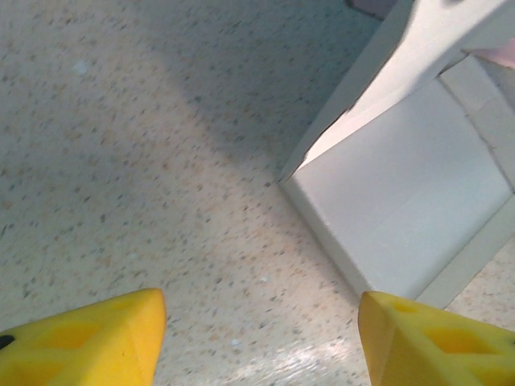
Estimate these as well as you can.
Whether the paper box at (x=399, y=174) is to the gripper's right. (Y/N) Answer: Y
How far should I advance the hand so its fingertips are level with the paper box at (x=399, y=174) in mm? A rough figure will do. Leave out the unit. Answer: 164
